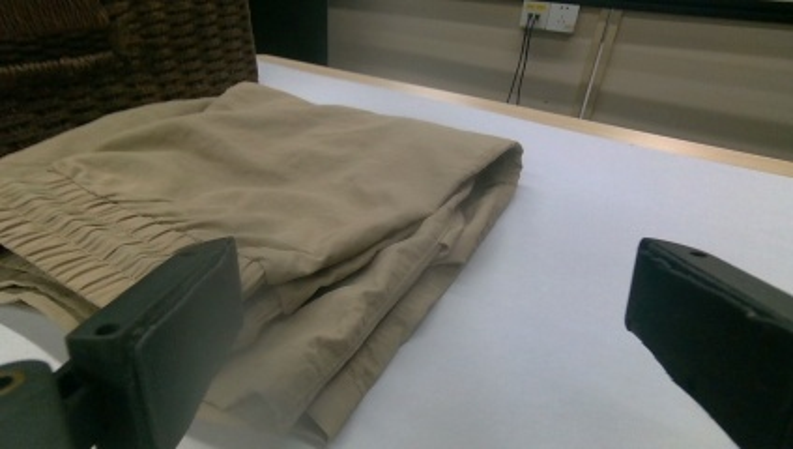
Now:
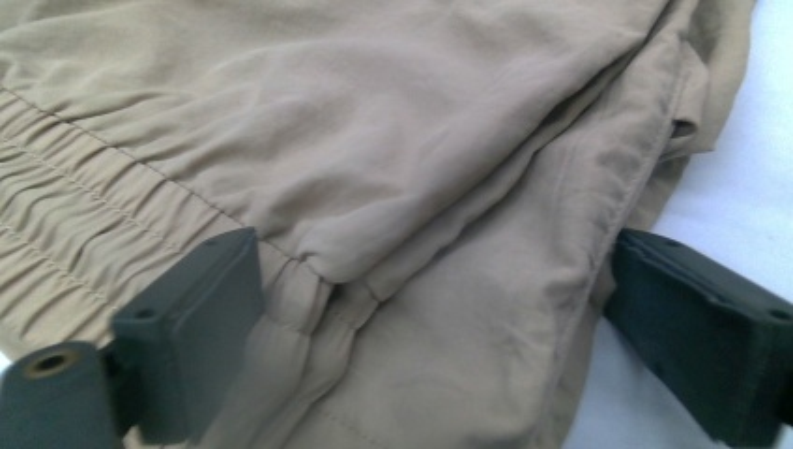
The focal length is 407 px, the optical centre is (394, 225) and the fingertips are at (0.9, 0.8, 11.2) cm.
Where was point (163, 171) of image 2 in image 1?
[170, 227]
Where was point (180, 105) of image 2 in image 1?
[184, 206]
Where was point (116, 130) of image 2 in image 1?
[144, 210]
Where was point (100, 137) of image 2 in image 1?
[133, 211]
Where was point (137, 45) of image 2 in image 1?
[161, 174]
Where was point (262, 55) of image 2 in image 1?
[239, 191]
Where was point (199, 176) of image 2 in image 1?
[191, 230]
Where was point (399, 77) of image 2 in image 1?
[316, 211]
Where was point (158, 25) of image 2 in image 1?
[175, 165]
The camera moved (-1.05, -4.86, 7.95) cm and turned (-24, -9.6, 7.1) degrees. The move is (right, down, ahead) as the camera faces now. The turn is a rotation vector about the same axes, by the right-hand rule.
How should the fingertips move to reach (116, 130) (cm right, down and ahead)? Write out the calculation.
In image 1: (144, 210)
Lens distortion: small
Without the rotation = (144, 210) rotated by (24, 9.6, -7.1) degrees = (202, 64)
Shift in x = 202 - 116 = 86 px
Pixels from centre = 202 - 394 = -192 px
Depth = (focal length * move right - pixels from centre * move ahead) / shift = (407 * (-1.05) - (-192) * 7.95) / 86 = (-427.35 - (-1526.4)) / 86 = 1099.05 / 86 = 12.8 cm
Right of the camera = (x - centre x) * depth / focal length = (116 - 394) * 12.8 / 407 = -8.7 cm
Down from the camera = (y - centre y) * depth / focal length = (130 - 225) * 12.8 / 407 = -3.0 cm
From the fingertips = (right, down, depth) - fingertips = (-8.7, -3.0, 12.8) - (0.9, 0.8, 11.2) = (-9.6, -3.8, 1.6) cm
Would the fingertips close on that exact spot? no
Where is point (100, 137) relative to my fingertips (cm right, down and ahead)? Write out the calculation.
In image 1: (133, 211)
Lens distortion: small
Without the rotation = (133, 211) rotated by (24, 9.6, -7.1) degrees = (193, 67)
Shift in x = 193 - 100 = 93 px
Pixels from centre = 193 - 394 = -201 px
Depth = (focal length * move right - pixels from centre * move ahead) / shift = (407 * (-1.05) - (-201) * 7.95) / 93 = (-427.35 - (-1597.95)) / 93 = 1170.6 / 93 = 12.6 cm
Right of the camera = (x - centre x) * depth / focal length = (100 - 394) * 12.6 / 407 = -9.1 cm
Down from the camera = (y - centre y) * depth / focal length = (137 - 225) * 12.6 / 407 = -2.7 cm
From the fingertips = (right, down, depth) - fingertips = (-9.1, -2.7, 12.6) - (0.9, 0.8, 11.2) = (-10.0, -3.5, 1.4) cm
Would the fingertips close on that exact spot? no
